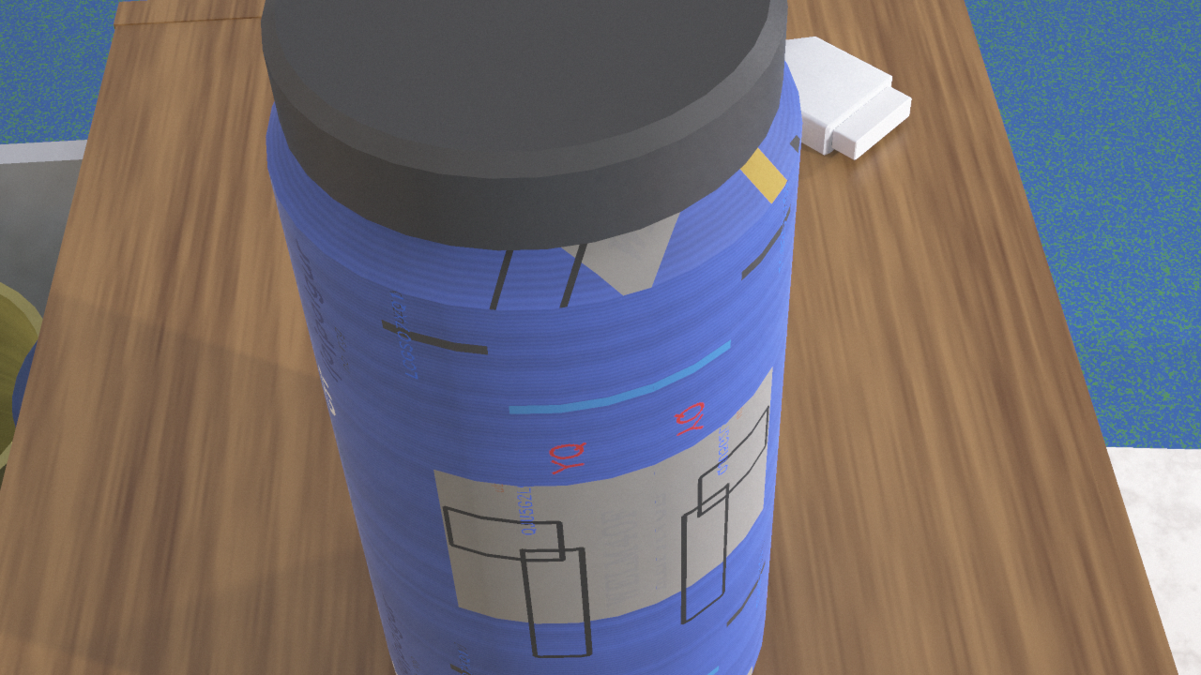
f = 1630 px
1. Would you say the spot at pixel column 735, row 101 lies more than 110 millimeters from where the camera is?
Yes.
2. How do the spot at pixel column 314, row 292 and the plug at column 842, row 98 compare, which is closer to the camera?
The spot at pixel column 314, row 292.
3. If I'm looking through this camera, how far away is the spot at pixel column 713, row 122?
181 millimeters.
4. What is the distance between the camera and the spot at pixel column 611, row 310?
190 millimeters.
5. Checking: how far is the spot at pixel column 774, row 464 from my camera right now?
250 millimeters.
